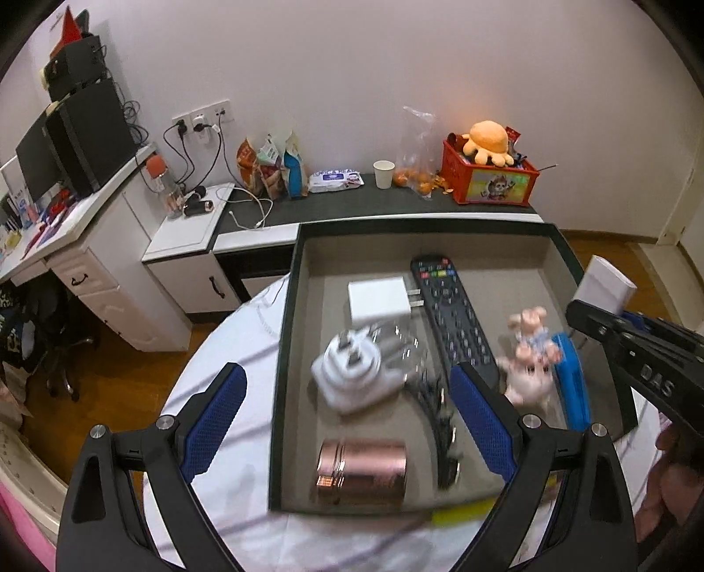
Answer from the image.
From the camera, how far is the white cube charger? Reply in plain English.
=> 8.9 inches, roughly.
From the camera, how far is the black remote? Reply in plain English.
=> 8.6 inches, roughly.
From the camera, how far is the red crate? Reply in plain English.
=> 30.7 inches, roughly.
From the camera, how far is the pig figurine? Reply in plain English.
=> 6.5 inches, roughly.
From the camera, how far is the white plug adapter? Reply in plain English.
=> 6.5 inches, roughly.
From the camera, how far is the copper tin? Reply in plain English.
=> 5.1 inches, roughly.
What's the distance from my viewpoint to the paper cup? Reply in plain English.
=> Approximately 34.8 inches.
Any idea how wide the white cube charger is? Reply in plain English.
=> Somewhere near 2.0 inches.
